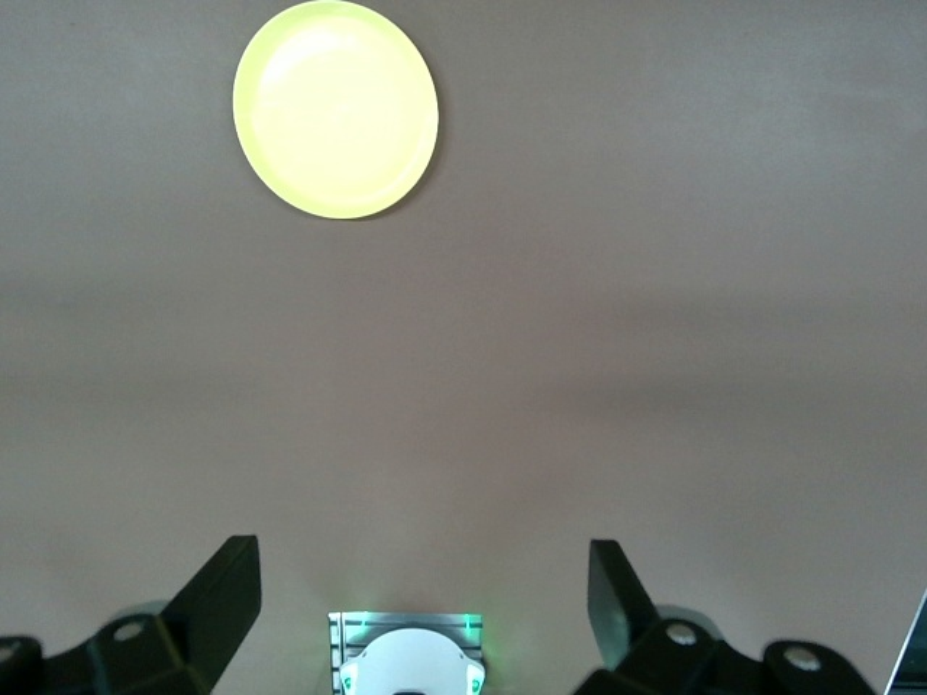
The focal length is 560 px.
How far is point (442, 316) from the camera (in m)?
0.59
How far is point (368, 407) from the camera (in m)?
0.62
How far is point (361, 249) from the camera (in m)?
0.56
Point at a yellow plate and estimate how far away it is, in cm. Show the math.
Location: (333, 100)
Endpoints: (263, 181), (407, 38)
Span in pixels = sqrt((407 - 263)^2 + (181 - 38)^2) = 203 px
Actual span ≈ 18.4 cm
Distance from the camera = focal length * actual span / span in pixels = 560 * 18.4 / 203 = 50.8 cm
